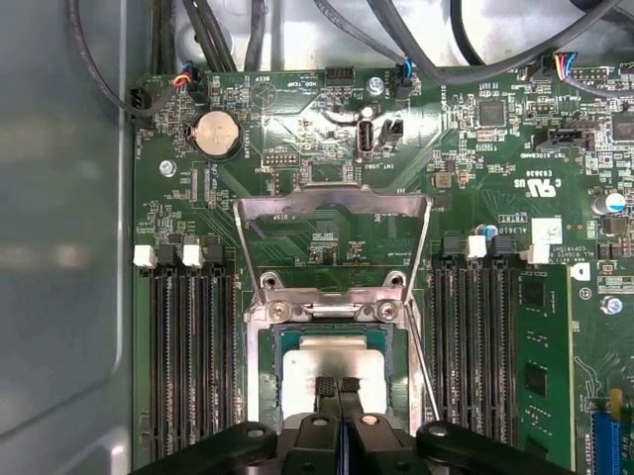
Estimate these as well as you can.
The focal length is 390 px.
What's the camera depth reading for the cpu cover at 332,205?
Roughly 6.9 inches.
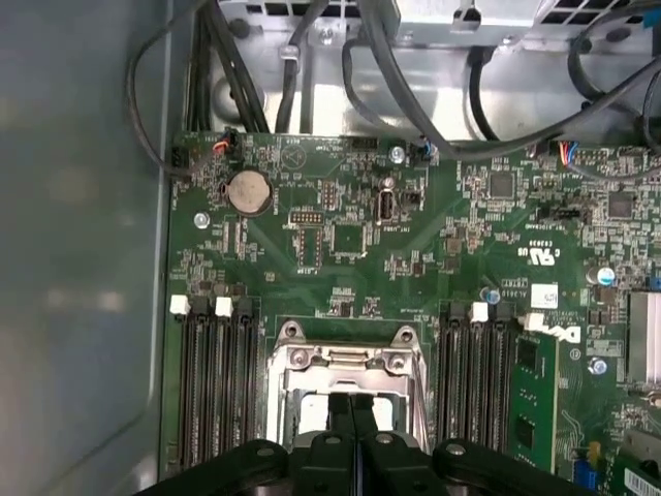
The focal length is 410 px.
What's the camera depth reading for the green motherboard at 342,237?
Roughly 7.9 inches.
